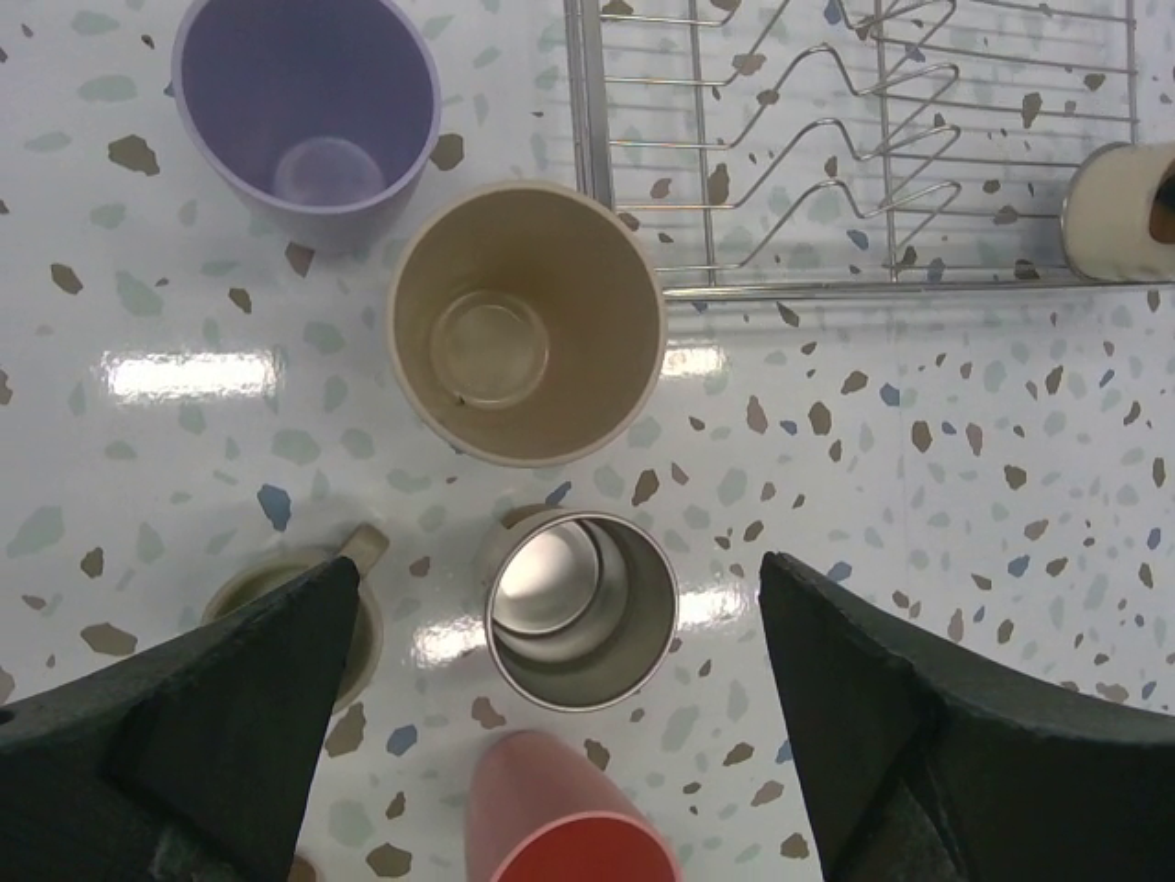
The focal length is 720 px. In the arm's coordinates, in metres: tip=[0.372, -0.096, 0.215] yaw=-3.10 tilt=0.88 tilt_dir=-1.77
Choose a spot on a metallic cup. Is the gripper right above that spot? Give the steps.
Metallic cup: at (581, 587)
Spot straight below the gripper: (457, 498)
Gap right in the picture ≈ 0.061 m
Gap up in the picture ≈ -0.046 m
Picture right, in the arm's axes = (cos(yaw), sin(yaw)) = (cos(-3.10), sin(-3.10)) = (-0.999, -0.042)
Picture up, in the arm's axes = (-sin(yaw), cos(yaw)) = (0.042, -0.999)
Move = gap right × picture right + gap up × picture up = 0.061 × (-0.999, -0.042) + (-0.046) × (0.042, -0.999) = (-0.063, 0.043) m
New position = tip + move = (0.372, -0.096) + (-0.063, 0.043) = (0.309, -0.053) m
Length of the move = √((-0.063)² + 0.043²) = 0.076 m
Lined up (within 0.02 m)? 0.076 ≥ 0.02, so no
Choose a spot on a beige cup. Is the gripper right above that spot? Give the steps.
Beige cup: at (524, 298)
Spot straight below the gripper: (457, 498)
Gap right in the picture ≈ 0.027 m
Gap up in the picture ≈ 0.092 m
Picture right, in the arm's axes = (cos(yaw), sin(yaw)) = (cos(-3.10), sin(-3.10)) = (-0.999, -0.042)
Picture up, in the arm's axes = (-sin(yaw), cos(yaw)) = (0.042, -0.999)
Move = gap right × picture right + gap up × picture up = 0.027 × (-0.999, -0.042) + 0.092 × (0.042, -0.999) = (-0.023, -0.093) m
New position = tip + move = (0.372, -0.096) + (-0.023, -0.093) = (0.349, -0.189) m
Length of the move = √((-0.023)² + (-0.093)²) = 0.096 m
Lined up (within 0.02 m)? 0.096 ≥ 0.02, so no
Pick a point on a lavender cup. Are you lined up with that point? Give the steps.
Lavender cup: at (307, 100)
Spot straight below the gripper: (457, 498)
Gap right in the picture ≈ -0.064 m
Gap up in the picture ≈ 0.163 m
Picture right, in the arm's axes = (cos(yaw), sin(yaw)) = (cos(-3.10), sin(-3.10)) = (-0.999, -0.042)
Picture up, in the arm's axes = (-sin(yaw), cos(yaw)) = (0.042, -0.999)
Move = gap right × picture right + gap up × picture up = -0.064 × (-0.999, -0.042) + 0.163 × (0.042, -0.999) = (0.071, -0.160) m
New position = tip + move = (0.372, -0.096) + (0.071, -0.160) = (0.443, -0.256) m
Length of the move = √(0.071² + (-0.160)²) = 0.175 m
Lined up (within 0.02 m)? 0.175 ≥ 0.02, so no
